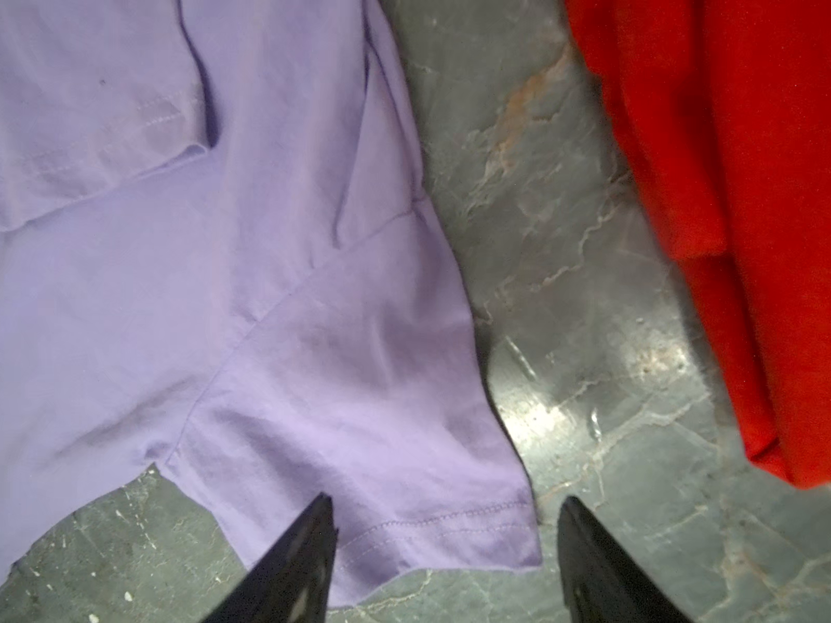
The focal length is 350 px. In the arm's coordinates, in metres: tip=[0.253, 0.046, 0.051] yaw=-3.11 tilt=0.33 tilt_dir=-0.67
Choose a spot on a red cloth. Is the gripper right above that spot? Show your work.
Red cloth: at (789, 113)
Spot straight below the gripper: (471, 426)
Offset right in the image ~ 0.065 m
Offset up in the image ~ 0.090 m
Image right, in the arm's axes = (cos(yaw), sin(yaw)) = (cos(-3.11), sin(-3.11)) = (-1.000, -0.032)
Image up, in the arm's axes = (-sin(yaw), cos(yaw)) = (0.032, -1.000)
Move = offset right * image right + offset up * image up = 0.065 * (-1.000, -0.032) + 0.090 * (0.032, -1.000) = (-0.062, -0.092) m
New position = tip + move = (0.253, 0.046) + (-0.062, -0.092) = (0.191, -0.046) m
Distance to move = sqrt((-0.062)**2 + (-0.092)**2) = 0.111 m
Lined up (within 0.02 m)? 0.111 >= 0.02, so no
